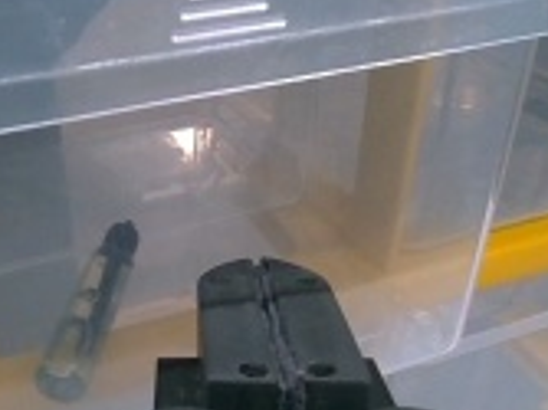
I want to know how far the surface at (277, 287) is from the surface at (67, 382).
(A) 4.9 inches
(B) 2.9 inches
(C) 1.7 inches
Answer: C
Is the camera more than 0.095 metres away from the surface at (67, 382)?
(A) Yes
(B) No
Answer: A
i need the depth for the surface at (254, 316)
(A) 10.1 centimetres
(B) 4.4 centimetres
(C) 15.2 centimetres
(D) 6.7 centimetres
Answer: A
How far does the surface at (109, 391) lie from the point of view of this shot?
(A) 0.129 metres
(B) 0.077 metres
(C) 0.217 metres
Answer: A
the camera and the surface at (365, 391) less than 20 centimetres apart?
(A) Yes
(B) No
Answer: A
